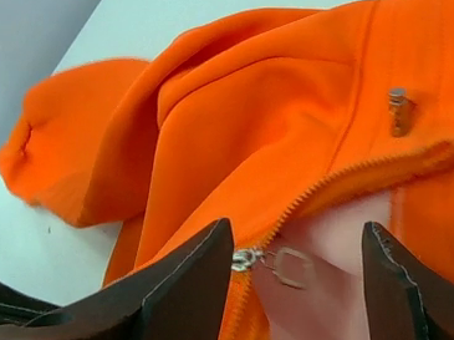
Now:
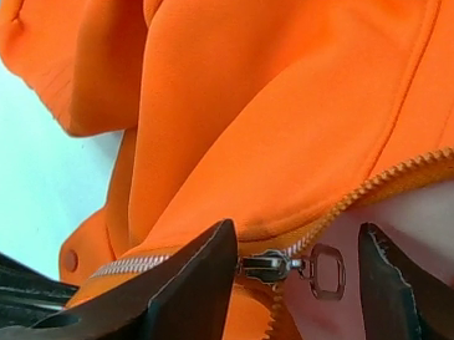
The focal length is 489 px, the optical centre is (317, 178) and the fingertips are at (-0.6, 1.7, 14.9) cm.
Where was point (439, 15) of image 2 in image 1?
[357, 110]
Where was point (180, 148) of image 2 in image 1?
[179, 213]
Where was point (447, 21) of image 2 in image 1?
[361, 113]
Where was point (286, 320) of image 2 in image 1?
[253, 303]
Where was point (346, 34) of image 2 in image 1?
[298, 125]
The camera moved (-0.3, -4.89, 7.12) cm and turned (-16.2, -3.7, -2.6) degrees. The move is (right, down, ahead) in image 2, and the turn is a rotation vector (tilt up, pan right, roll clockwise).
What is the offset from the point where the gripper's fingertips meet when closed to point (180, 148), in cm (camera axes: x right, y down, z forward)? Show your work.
In image 1: (179, 213)
Lens distortion: small
Corrected for the turn = (179, 213) rotated by (16.2, 3.7, 2.6) degrees = (212, 68)
Disparity in y = 68 - 148 = -80 px
Pixels from centre = 68 - 178 = -110 px
Depth = (focal length × move down - pixels from centre × move ahead) / disparity = (489 × (-4.89) - (-110) × 7.12) / (-80) = (-2391.21 - (-783.2)) / (-80) = -1608.01 / (-80) = 20.1 cm
Right of the camera = (x - centre x) × depth / focal length = (180 - 317) × 20.1 / 489 = -5.6 cm
Down from the camera = (y - centre y) × depth / focal length = (148 - 178) × 20.1 / 489 = -1.2 cm
Offset = (right, down, depth) - fingertips = (-5.6, -1.2, 20.1) - (-0.6, 1.7, 14.9) = (-5.0, -2.9, 5.2) cm
Is that point where the fingertips would close? no
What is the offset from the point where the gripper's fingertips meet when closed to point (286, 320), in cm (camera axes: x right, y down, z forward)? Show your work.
In image 1: (253, 303)
Lens distortion: small
Corrected for the turn = (253, 303) rotated by (16.2, 3.7, 2.6) degrees = (284, 160)
Disparity in y = 160 - 320 = -160 px
Pixels from centre = 160 - 178 = -18 px
Depth = (focal length × move down - pixels from centre × move ahead) / disparity = (489 × (-4.89) - (-18) × 7.12) / (-160) = (-2391.21 - (-128.16)) / (-160) = -2263.05 / (-160) = 14.1 cm
Right of the camera = (x - centre x) × depth / focal length = (286 - 317) × 14.1 / 489 = -0.9 cm
Down from the camera = (y - centre y) × depth / focal length = (320 - 178) × 14.1 / 489 = 4.1 cm
Offset = (right, down, depth) - fingertips = (-0.9, 4.1, 14.1) - (-0.6, 1.7, 14.9) = (-0.3, 2.4, -0.8) cm
Is that point where the fingertips would close? yes
